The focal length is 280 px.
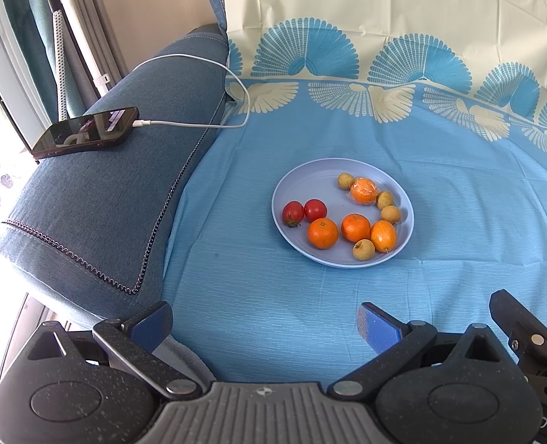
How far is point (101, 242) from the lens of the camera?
24.6cm

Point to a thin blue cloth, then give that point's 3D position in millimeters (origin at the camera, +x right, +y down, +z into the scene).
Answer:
[446,225], at (249, 3, 354)

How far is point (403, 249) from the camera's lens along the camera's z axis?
0.336 meters

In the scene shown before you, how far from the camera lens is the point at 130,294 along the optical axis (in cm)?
26.6

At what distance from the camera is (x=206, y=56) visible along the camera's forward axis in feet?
1.670

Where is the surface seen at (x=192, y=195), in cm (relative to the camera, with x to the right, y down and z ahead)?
(-12.4, -4.1, 42.0)

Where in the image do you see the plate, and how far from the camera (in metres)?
(286, 195), 0.389 metres

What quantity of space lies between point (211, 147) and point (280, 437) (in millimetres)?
486

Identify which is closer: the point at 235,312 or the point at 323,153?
the point at 235,312

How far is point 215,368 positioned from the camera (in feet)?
0.881

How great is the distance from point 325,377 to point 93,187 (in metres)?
0.314

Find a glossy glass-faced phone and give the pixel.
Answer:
(86, 132)

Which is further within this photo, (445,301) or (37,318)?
(37,318)

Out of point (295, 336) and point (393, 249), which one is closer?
point (295, 336)

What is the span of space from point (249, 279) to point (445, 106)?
0.588 metres

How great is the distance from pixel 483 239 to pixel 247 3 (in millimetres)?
653

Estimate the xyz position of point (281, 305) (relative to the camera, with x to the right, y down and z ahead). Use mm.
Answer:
(9, 93, 305)

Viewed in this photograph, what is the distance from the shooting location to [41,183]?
0.241m

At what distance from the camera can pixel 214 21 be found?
696mm

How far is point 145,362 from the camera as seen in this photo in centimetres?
6.8
